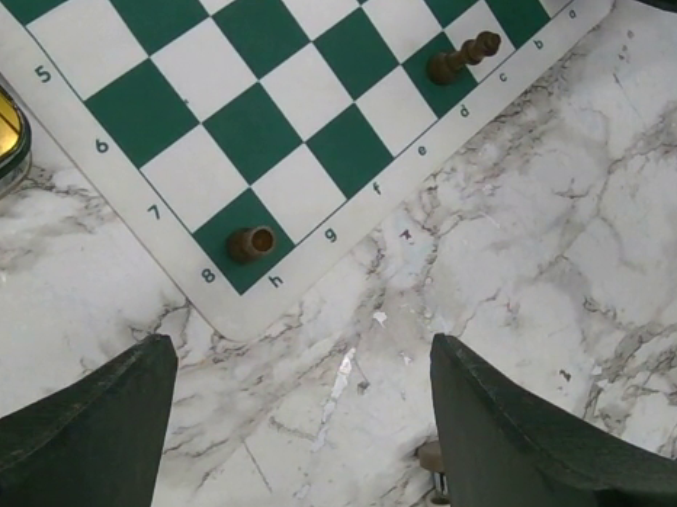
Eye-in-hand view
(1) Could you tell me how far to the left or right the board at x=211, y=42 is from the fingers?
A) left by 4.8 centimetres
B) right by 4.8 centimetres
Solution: A
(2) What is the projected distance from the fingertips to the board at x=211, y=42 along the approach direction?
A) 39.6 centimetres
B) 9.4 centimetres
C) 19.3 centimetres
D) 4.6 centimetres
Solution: C
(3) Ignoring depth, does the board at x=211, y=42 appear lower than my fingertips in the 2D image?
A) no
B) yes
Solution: A
